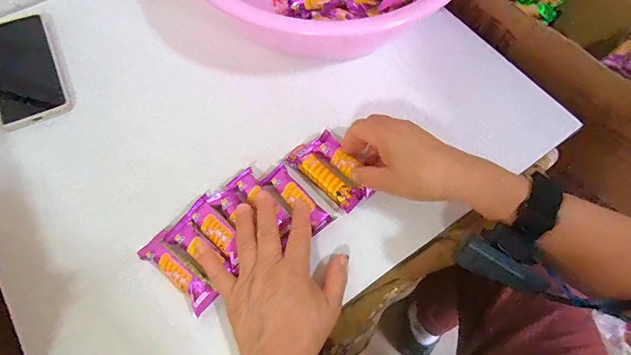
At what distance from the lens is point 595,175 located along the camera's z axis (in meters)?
0.522

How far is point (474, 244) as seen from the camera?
1.064 ft

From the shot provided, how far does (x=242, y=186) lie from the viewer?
1.341ft

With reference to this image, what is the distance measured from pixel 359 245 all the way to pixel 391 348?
0.542m

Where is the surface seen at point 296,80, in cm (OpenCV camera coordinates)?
(-2.4, -12.3, 49.5)

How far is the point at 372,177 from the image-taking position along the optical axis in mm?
381

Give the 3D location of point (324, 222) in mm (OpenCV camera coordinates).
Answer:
(9, 45, 397)

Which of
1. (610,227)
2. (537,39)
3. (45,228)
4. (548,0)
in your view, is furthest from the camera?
(548,0)

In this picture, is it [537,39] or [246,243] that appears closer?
[246,243]

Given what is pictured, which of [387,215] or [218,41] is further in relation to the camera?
[218,41]

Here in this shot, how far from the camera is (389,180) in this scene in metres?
0.363

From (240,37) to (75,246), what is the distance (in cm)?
30.4

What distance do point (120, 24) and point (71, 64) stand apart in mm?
78

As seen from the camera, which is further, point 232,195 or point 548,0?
point 548,0

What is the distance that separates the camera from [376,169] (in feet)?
1.243

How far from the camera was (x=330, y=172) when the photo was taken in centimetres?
41.5

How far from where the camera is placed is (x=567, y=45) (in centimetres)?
45.1

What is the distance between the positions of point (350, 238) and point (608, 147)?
35.1 centimetres

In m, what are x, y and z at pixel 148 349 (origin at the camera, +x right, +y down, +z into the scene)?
(-0.151, 0.155, 0.354)

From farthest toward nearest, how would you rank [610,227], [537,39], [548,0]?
[548,0] > [537,39] > [610,227]

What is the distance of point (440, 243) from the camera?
15.67 inches

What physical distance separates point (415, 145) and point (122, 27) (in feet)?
1.315

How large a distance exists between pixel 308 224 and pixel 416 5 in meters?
0.257
